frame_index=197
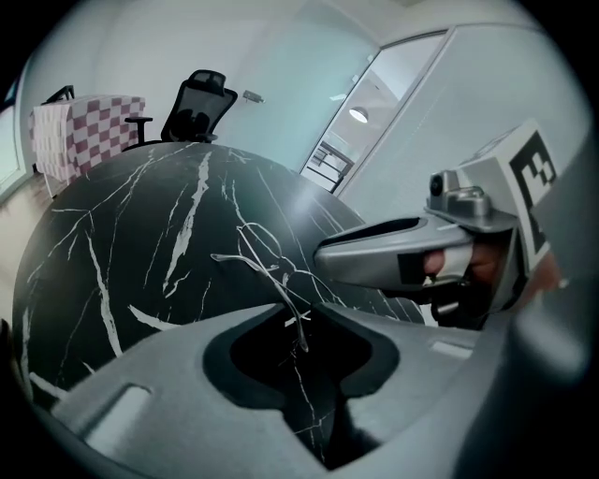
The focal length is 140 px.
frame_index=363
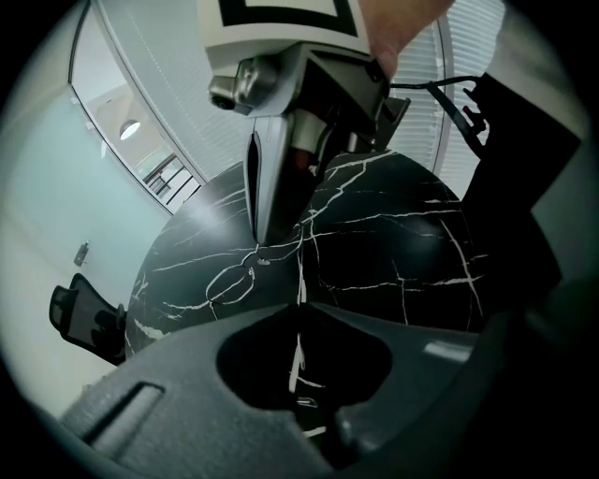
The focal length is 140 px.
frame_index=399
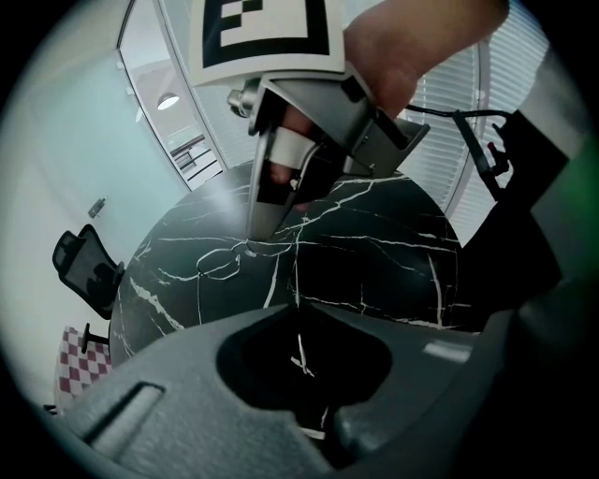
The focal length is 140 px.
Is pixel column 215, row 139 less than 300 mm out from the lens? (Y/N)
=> N.
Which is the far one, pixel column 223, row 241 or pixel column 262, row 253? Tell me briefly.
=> Looks like pixel column 223, row 241.
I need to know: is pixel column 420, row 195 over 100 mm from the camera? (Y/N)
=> Y.
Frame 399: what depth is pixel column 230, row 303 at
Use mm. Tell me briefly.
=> Roughly 149 mm.
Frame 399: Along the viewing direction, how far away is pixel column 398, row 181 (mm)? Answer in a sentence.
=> It's roughly 228 mm from the lens.
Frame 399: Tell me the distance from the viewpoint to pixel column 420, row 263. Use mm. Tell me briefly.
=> Somewhere near 127 mm.
